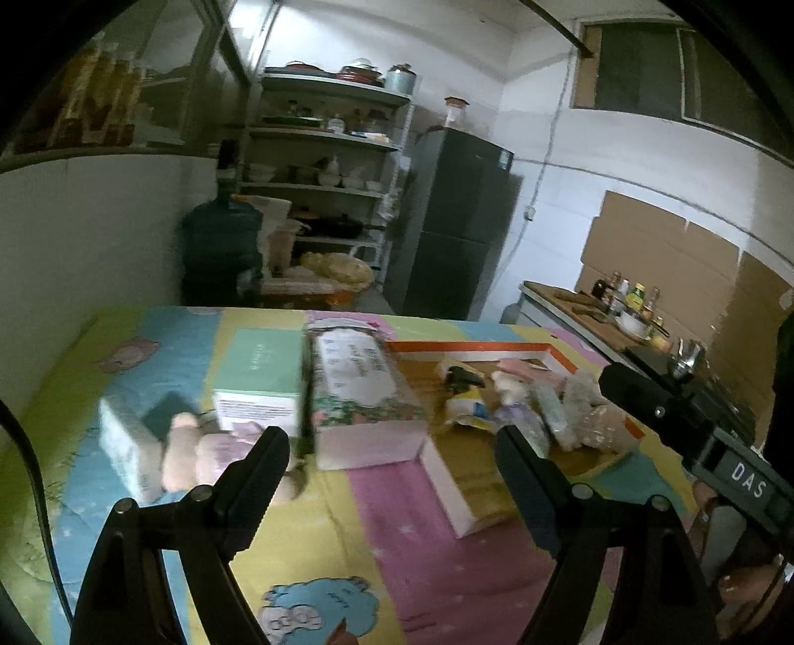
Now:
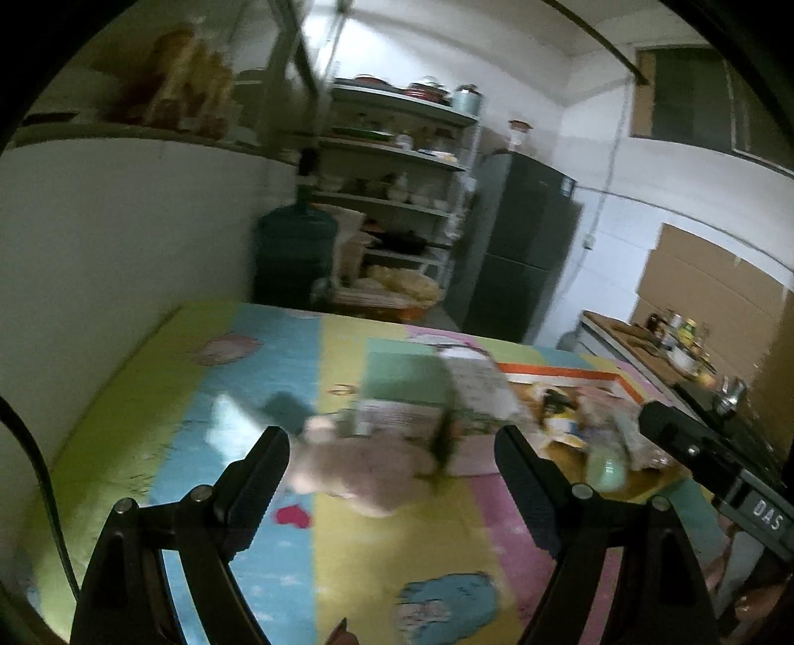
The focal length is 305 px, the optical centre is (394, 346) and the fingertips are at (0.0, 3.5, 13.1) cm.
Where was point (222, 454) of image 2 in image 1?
[109, 458]
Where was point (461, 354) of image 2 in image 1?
[340, 337]
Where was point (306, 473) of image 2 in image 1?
[170, 472]
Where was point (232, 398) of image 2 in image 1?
[111, 403]
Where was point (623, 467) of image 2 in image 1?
[545, 448]
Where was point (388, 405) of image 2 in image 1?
[238, 398]
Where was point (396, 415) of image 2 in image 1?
[250, 408]
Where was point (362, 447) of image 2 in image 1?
[218, 444]
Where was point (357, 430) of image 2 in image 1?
[222, 426]
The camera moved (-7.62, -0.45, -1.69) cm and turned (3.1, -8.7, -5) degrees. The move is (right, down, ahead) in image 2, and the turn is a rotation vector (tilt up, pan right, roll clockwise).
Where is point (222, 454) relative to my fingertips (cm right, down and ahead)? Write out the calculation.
Match in image 1: (109, 458)
Lens distortion: too large to triangulate
Estimated depth ≈ 20.7 cm
Right of the camera ≈ -14.0 cm
Down from the camera ≈ 8.8 cm
Offset = (right, down, depth) - fingertips = (-14.0, 8.8, 20.7) - (0.0, 3.5, 13.1) = (-14.0, 5.3, 7.6) cm
Between the fingers? no
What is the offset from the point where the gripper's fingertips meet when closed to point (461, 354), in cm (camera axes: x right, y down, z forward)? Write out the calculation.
Match in image 1: (340, 337)
Lens distortion: small
Corrected for the turn = (340, 337) rotated by (-3.1, 8.7, 5) degrees = (387, 351)
Shift in x = 387 - 461 = -74 px
Pixels from centre = 387 - 394 = -7 px
Depth = (focal length * move right - pixels from centre * move ahead) / shift = (305 * (-7.62) - (-7) * (-1.69)) / (-74) = (-2324.1 - 11.83) / (-74) = -2335.93 / (-74) = 31.6 cm
Right of the camera = (x - centre x) * depth / focal length = (461 - 394) * 31.6 / 305 = 6.9 cm
Down from the camera = (y - centre y) * depth / focal length = (354 - 346) * 31.6 / 305 = 0.8 cm
Offset = (right, down, depth) - fingertips = (6.9, 0.8, 31.6) - (0.0, 3.5, 13.1) = (6.9, -2.7, 18.5) cm
Between the fingers? no
